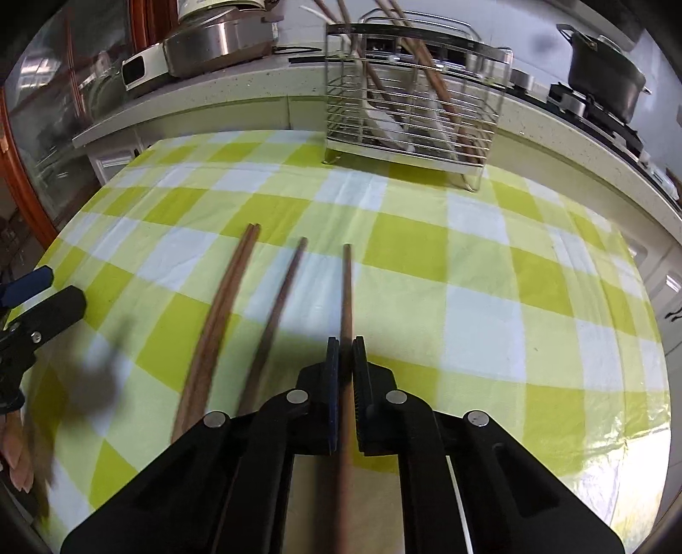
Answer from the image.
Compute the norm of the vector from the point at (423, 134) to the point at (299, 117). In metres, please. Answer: Roughly 0.193 metres in a straight line.
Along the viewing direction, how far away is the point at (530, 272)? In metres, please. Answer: It's 0.168 metres away.
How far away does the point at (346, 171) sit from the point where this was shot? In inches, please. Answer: Depth: 9.6 inches.
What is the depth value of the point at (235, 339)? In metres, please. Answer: 0.136 metres from the camera.
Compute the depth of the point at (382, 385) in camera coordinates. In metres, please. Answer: 0.088 metres.
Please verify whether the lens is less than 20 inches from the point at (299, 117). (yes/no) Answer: Yes.
